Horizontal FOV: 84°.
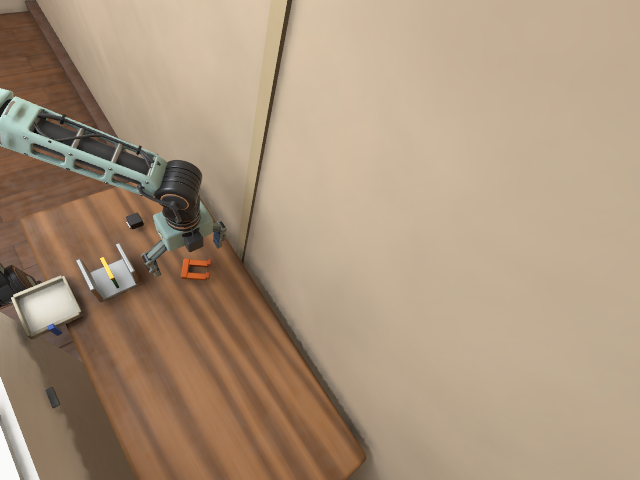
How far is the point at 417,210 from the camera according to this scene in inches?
15.37

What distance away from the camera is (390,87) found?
13.78 inches

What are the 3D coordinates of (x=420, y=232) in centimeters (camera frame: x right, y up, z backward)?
(11.3, 0.8, -40.1)

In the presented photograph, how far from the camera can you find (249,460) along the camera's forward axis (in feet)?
2.399

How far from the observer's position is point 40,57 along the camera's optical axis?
207.4cm

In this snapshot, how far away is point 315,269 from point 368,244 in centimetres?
18.8

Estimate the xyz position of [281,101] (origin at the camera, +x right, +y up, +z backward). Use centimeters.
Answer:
(-5.5, 19.8, -51.3)

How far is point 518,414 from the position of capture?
1.308 feet

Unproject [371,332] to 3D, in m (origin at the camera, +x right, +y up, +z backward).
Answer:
(0.085, -0.152, -0.588)

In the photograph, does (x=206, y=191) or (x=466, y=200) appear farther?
(x=206, y=191)

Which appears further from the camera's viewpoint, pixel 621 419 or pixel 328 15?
pixel 328 15

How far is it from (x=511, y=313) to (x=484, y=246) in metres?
0.072

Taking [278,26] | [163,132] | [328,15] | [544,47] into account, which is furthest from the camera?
[163,132]

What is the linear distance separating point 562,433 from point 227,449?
0.615 m

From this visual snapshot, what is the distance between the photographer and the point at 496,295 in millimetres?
354

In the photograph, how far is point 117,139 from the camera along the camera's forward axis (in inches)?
21.54

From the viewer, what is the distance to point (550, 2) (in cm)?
22.5

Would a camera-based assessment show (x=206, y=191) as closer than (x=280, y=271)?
No

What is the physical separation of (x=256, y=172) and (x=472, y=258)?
435 millimetres

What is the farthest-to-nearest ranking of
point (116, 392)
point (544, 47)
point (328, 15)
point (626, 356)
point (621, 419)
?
1. point (116, 392)
2. point (328, 15)
3. point (621, 419)
4. point (626, 356)
5. point (544, 47)

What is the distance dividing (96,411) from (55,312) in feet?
1.270

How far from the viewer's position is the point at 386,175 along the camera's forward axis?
0.406 meters

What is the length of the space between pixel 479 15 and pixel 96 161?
1.683 ft
